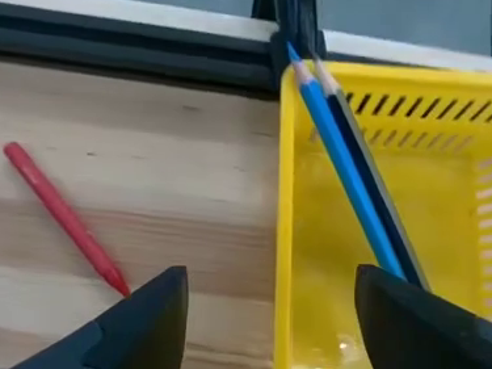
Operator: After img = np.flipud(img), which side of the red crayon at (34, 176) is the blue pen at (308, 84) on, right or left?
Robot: right
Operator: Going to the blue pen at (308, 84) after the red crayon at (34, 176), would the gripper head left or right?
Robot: right
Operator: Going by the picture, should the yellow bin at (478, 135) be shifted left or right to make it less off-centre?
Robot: left
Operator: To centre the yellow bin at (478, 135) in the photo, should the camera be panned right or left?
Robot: right
